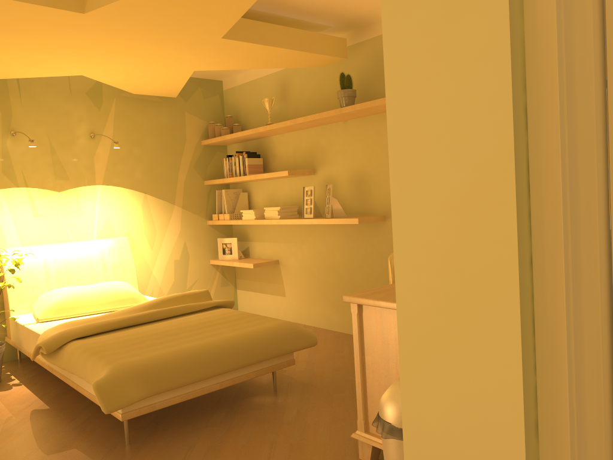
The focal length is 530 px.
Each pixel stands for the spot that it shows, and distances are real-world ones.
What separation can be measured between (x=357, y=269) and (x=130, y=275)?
78.2 inches

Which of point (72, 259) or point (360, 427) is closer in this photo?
point (360, 427)

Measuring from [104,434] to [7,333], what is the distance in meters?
1.93

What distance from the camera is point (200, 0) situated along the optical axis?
2647 mm

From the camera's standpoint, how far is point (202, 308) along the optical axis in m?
3.56

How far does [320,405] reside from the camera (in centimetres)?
292

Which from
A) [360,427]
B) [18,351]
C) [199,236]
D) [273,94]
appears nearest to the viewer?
[360,427]

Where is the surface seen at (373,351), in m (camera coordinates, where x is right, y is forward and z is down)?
(0.28, 2.22, 0.51)

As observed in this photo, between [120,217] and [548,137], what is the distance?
426cm

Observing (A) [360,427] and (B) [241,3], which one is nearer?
(A) [360,427]

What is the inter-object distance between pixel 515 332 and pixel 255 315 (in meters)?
2.35

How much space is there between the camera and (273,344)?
295 centimetres

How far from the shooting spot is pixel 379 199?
403cm

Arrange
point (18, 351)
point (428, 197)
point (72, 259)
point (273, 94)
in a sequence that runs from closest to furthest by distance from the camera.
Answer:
1. point (428, 197)
2. point (18, 351)
3. point (72, 259)
4. point (273, 94)

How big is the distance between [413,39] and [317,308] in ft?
11.7

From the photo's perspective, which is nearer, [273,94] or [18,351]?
[18,351]

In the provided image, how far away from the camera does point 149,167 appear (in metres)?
4.96

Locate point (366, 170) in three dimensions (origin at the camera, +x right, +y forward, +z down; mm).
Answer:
(461, 4105, -461)

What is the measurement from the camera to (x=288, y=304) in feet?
16.3

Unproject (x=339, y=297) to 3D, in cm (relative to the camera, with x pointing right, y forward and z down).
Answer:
(28, 444, 56)

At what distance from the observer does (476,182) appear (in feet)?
3.92

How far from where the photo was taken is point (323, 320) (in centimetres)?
462

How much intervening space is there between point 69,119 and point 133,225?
1.05 meters
